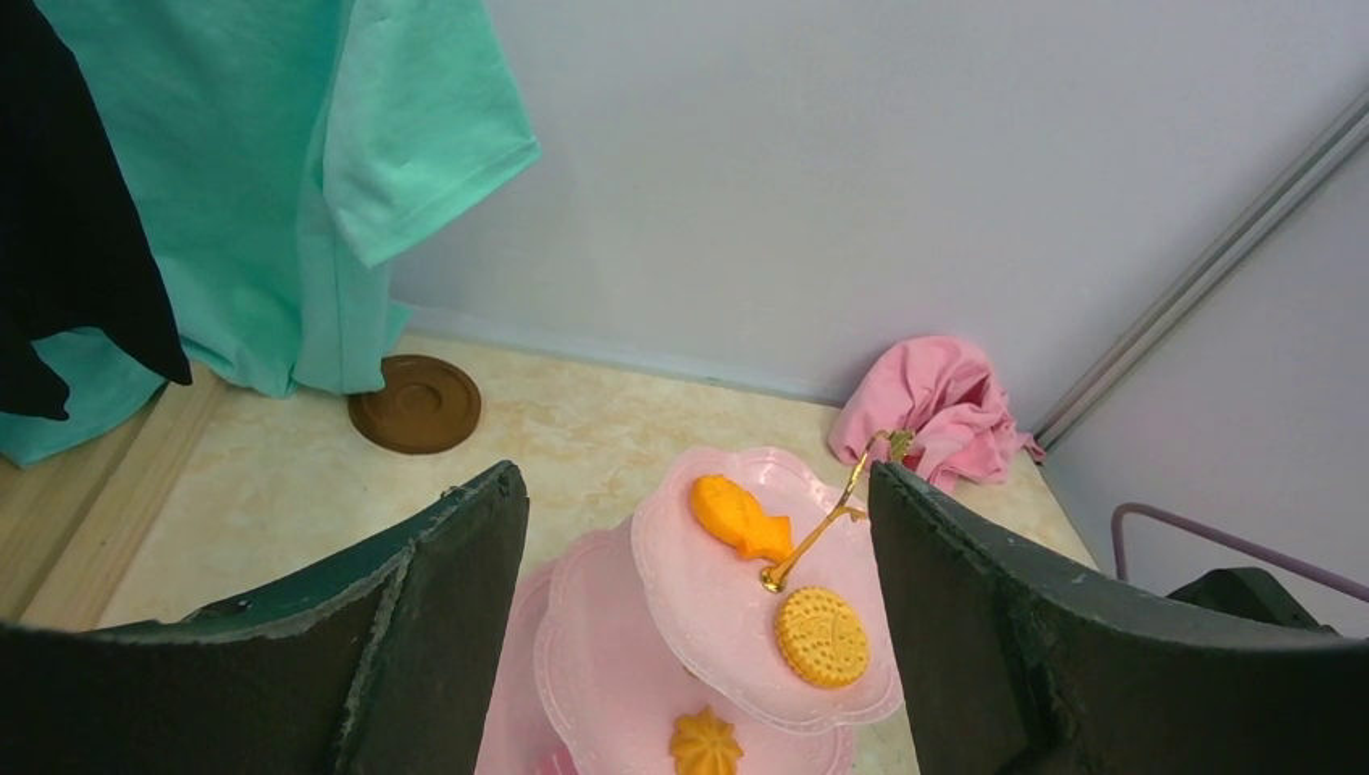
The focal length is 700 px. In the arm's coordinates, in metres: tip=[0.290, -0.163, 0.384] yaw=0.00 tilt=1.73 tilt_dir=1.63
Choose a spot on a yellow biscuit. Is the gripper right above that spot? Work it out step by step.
Yellow biscuit: at (824, 645)
Spot straight below the gripper: below the image
Offset right in the image ≈ 0.124 m
Offset up in the image ≈ 0.069 m
Image right, in the arm's axes = (cos(yaw), sin(yaw)) = (cos(0.00), sin(0.00)) = (1.000, 0.000)
Image up, in the arm's axes = (-sin(yaw), cos(yaw)) = (0.000, 1.000)
Move = offset right * image right + offset up * image up = 0.124 * (1.000, 0.000) + 0.069 * (0.000, 1.000) = (0.124, 0.069) m
New position = tip + move = (0.290, -0.163) + (0.124, 0.069) = (0.414, -0.094) m
Length of the move = sqrt(0.124^2 + 0.069^2) = 0.142 m
Lined up (within 0.02 m)? 0.142 >= 0.02, so no
